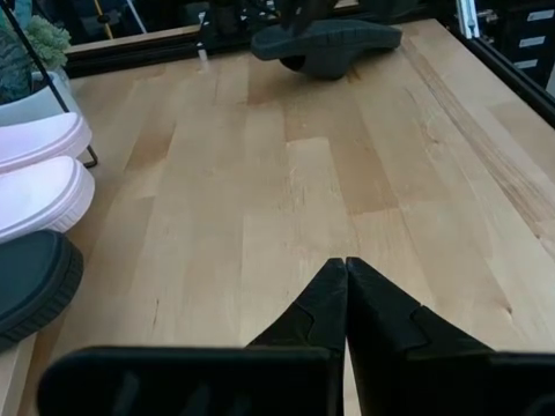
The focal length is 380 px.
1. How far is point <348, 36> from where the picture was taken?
approximately 47.6 centimeters
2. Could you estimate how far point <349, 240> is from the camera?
approximately 31.0 centimeters
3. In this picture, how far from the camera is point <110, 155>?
approximately 47.9 centimeters
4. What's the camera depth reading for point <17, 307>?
approximately 22.6 centimeters
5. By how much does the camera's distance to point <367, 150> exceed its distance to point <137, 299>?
approximately 9.0 centimeters
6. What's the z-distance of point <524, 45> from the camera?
approximately 65.3 centimeters
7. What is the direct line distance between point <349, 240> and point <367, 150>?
approximately 12.9 centimeters
